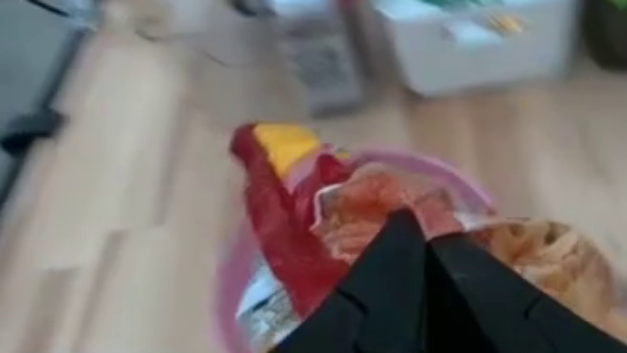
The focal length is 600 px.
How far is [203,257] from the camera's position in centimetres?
42.4

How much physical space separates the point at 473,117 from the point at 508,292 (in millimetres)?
376

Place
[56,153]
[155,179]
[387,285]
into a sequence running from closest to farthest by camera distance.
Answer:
[387,285], [155,179], [56,153]

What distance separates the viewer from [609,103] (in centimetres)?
40.8

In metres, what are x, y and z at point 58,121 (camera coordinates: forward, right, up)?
(0.556, -0.225, 0.050)

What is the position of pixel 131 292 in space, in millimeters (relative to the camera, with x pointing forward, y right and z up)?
(423, -121, -77)

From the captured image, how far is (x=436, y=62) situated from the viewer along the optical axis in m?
0.42

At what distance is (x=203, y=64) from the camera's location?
1.818 ft

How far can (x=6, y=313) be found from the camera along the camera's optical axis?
0.44 m

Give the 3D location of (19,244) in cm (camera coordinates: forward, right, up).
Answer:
(47.9, -22.0, -5.0)

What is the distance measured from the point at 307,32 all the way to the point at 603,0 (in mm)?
197

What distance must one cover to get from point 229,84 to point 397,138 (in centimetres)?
16.5

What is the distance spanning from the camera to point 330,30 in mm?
405

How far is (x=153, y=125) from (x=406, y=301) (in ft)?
1.57

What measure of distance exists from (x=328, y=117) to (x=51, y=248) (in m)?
0.23

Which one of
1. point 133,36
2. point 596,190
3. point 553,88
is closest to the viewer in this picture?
point 596,190

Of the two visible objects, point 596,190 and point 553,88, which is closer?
point 596,190

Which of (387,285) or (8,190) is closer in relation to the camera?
(387,285)

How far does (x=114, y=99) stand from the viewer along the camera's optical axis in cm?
56.1

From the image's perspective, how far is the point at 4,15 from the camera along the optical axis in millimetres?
2594

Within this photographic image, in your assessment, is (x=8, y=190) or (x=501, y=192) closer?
(x=501, y=192)

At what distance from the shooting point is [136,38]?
0.61m

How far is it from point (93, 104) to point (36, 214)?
0.12m
